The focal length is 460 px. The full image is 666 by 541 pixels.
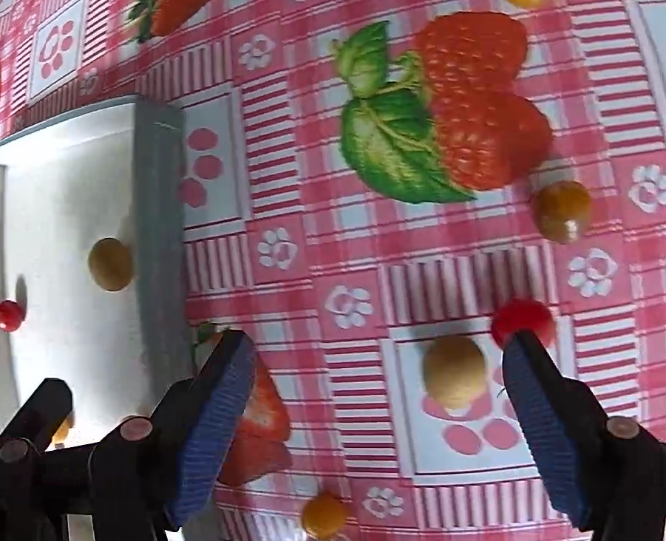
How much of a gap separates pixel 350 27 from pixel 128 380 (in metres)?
0.215

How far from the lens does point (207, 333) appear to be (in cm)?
21.4

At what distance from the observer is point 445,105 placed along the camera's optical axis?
16.5cm

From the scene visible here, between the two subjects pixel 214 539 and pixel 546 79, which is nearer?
pixel 546 79

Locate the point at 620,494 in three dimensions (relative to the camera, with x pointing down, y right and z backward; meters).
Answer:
(0.038, 0.044, -0.056)

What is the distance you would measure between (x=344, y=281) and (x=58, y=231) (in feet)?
0.633

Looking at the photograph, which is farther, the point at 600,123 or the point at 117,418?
the point at 117,418

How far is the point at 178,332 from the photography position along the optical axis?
8.15 inches

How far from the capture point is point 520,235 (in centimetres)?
15.9

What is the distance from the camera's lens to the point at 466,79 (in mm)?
161

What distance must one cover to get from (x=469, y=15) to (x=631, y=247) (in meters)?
0.113

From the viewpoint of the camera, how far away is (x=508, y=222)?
0.526 ft

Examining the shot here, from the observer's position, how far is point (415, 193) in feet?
0.564

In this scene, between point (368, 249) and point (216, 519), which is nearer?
point (368, 249)

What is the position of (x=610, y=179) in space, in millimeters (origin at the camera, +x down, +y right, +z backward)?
(-32, 103, -144)

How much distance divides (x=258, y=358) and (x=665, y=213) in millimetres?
182

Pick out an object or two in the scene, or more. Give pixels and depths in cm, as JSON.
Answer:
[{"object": "brown fruit", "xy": [454, 371], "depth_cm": 15.2}]

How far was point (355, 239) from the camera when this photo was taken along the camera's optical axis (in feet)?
0.600
